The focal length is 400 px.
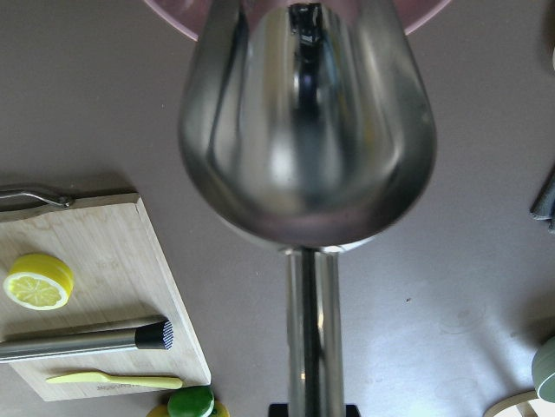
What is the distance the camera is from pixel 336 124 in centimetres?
10.6

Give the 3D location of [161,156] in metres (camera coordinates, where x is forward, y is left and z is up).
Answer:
(0.349, 0.102, 0.044)

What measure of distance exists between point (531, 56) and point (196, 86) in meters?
0.305

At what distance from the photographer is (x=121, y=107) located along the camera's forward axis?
319 mm

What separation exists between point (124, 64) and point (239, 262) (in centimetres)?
22.8

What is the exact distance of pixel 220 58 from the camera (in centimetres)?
11.5

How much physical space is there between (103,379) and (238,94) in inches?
21.09

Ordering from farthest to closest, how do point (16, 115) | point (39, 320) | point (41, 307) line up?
point (39, 320), point (41, 307), point (16, 115)

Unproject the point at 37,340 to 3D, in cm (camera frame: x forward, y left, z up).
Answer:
(46.0, 27.7, -15.3)

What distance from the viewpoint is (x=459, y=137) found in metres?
0.355

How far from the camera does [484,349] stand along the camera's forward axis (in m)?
0.577

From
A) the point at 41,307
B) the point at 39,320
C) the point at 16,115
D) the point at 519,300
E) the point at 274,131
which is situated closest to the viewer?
the point at 274,131

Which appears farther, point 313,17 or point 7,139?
point 7,139

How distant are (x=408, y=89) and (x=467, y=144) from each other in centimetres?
27.7

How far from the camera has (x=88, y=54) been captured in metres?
0.293

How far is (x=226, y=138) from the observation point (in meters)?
0.112

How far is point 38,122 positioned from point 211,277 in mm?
227

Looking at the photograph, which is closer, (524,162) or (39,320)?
(524,162)

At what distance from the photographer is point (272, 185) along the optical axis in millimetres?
106

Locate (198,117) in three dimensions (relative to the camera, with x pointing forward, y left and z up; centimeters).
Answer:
(11.7, 2.3, 2.6)

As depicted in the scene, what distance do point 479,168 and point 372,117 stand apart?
0.313m

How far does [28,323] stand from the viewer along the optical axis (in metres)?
0.456

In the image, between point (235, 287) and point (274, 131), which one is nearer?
point (274, 131)
